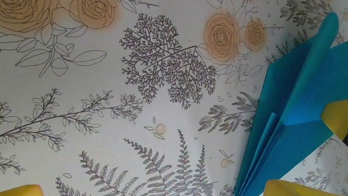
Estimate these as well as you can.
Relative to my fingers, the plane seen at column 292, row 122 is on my right.
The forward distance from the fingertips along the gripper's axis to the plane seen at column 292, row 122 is 5.2 in.
